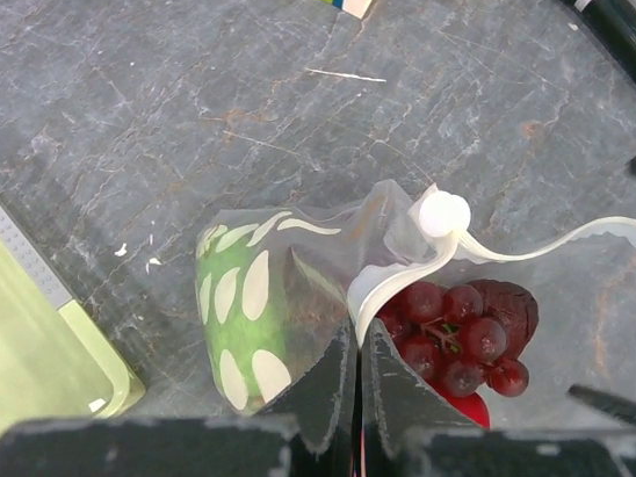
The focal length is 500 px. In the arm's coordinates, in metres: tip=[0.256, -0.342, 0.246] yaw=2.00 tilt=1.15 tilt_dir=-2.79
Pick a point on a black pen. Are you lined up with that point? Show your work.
Black pen: pixel (614, 21)
Spot straight below the gripper: (316, 373)
Offset right in the image ~ 0.263 m
Offset up in the image ~ 0.310 m
Image right, in the arm's axes = (cos(yaw), sin(yaw)) = (cos(2.00), sin(2.00)) = (-0.416, 0.909)
Image up, in the arm's axes = (-sin(yaw), cos(yaw)) = (-0.909, -0.416)
Move = offset right * image right + offset up * image up = 0.263 * (-0.416, 0.909) + 0.310 * (-0.909, -0.416) = (-0.391, 0.110) m
Target = tip + move = (0.256, -0.342) + (-0.391, 0.110) = (-0.135, -0.232) m
Distance to move = sqrt((-0.391)**2 + 0.110**2) = 0.406 m
Lined up (within 0.02 m)? 0.406 >= 0.02, so no
